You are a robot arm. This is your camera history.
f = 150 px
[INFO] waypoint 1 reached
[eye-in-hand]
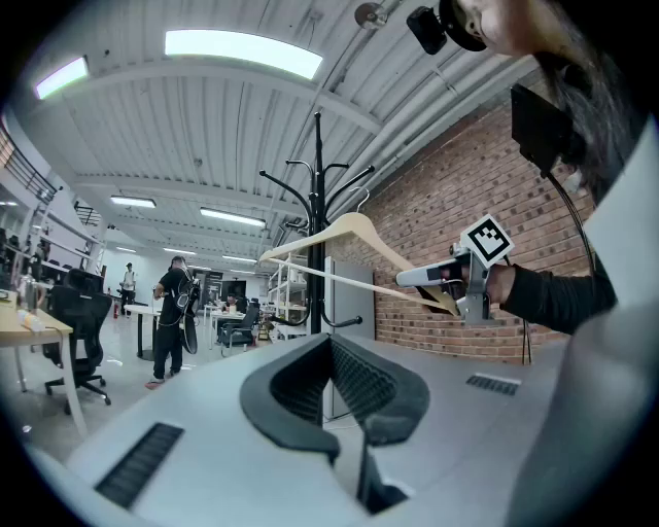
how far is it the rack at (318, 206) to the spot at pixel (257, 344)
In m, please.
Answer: Around 4.23 m, point to point.
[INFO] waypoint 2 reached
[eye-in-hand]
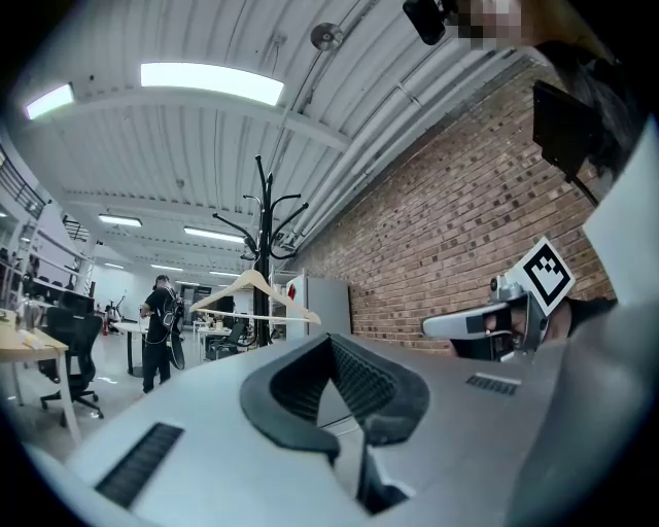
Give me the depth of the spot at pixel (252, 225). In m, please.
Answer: Looks like 2.62 m.
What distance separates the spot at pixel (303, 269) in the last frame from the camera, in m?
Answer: I'd estimate 2.98 m.
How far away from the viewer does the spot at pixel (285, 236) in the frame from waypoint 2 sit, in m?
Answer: About 3.36 m.
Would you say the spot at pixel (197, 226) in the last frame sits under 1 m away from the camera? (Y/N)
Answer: N
